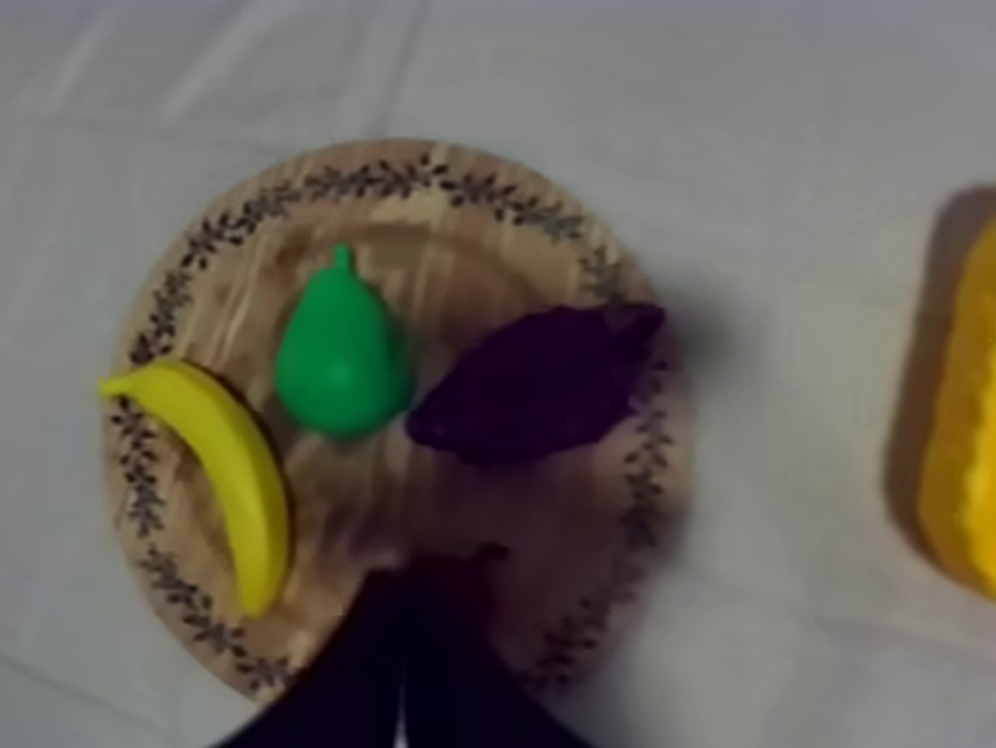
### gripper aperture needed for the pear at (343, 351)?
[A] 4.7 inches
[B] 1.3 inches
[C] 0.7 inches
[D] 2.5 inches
[D] 2.5 inches

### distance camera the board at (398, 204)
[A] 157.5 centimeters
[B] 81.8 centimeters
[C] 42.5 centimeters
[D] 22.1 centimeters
[C] 42.5 centimeters

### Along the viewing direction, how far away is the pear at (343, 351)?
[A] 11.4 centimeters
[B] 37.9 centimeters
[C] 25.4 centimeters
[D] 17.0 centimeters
[B] 37.9 centimeters

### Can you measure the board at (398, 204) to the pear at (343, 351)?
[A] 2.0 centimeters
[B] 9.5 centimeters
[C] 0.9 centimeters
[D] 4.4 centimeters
[B] 9.5 centimeters

